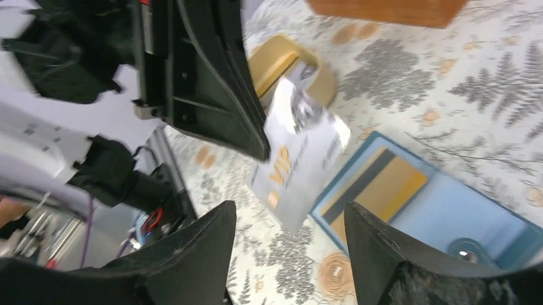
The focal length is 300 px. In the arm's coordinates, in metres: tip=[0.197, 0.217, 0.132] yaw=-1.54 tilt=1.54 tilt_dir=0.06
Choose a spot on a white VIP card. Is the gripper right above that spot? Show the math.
White VIP card: pixel (307, 132)
Spot straight below the gripper: (395, 273)
Error right in the image ≈ 0.015 m, after correcting for the viewing angle (in raw pixels, the point is left of the landing spot)
Error up in the image ≈ 0.039 m
Image right, in the arm's axes = (cos(yaw), sin(yaw)) = (cos(-1.54), sin(-1.54)) = (0.031, -1.000)
Image up, in the arm's axes = (-sin(yaw), cos(yaw)) = (1.000, 0.031)
Move = error right × image right + error up × image up = 0.015 × (0.031, -1.000) + 0.039 × (1.000, 0.031) = (0.039, -0.014) m
Goal = tip + move = (0.197, 0.217) + (0.039, -0.014) = (0.236, 0.203) m
Length of the move = √(0.039² + (-0.014)²) = 0.041 m
Lined up (within 0.02 m)? 0.041 ≥ 0.02, so no
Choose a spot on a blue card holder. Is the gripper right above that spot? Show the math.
Blue card holder: pixel (449, 216)
Spot straight below the gripper: (395, 273)
Error right in the image ≈ 0.051 m
Error up in the image ≈ 0.025 m
Image right, in the arm's axes = (cos(yaw), sin(yaw)) = (cos(-1.54), sin(-1.54)) = (0.031, -1.000)
Image up, in the arm's axes = (-sin(yaw), cos(yaw)) = (1.000, 0.031)
Move = error right × image right + error up × image up = 0.051 × (0.031, -1.000) + 0.025 × (1.000, 0.031) = (0.027, -0.050) m
Goal = tip + move = (0.197, 0.217) + (0.027, -0.050) = (0.224, 0.167) m
Length of the move = √(0.027² + (-0.050)²) = 0.057 m
Lined up (within 0.02 m)? 0.057 ≥ 0.02, so no
